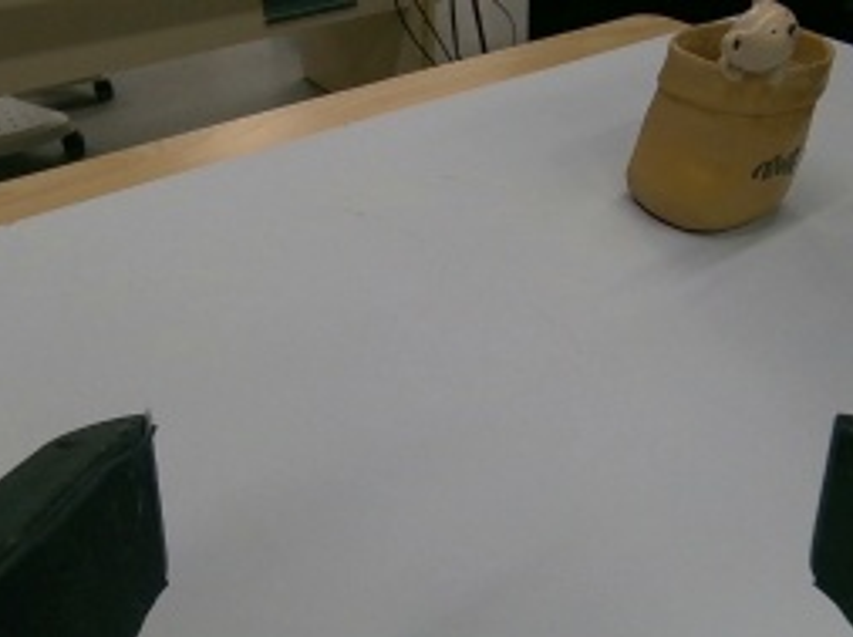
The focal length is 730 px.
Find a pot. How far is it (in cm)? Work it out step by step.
Position in the image: (726, 129)
Edge pixels: (656, 89), (805, 143)
Apparent size = √((805 - 656)² + (143 - 89)²) = 158 px
Actual size ≈ 7.4 cm
Distance from the camera = focal length × actual size / apparent size = 730 × 7.4 / 158 = 34.2 cm
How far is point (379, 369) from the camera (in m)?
0.29
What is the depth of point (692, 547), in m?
0.23
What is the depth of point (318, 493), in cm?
24.5
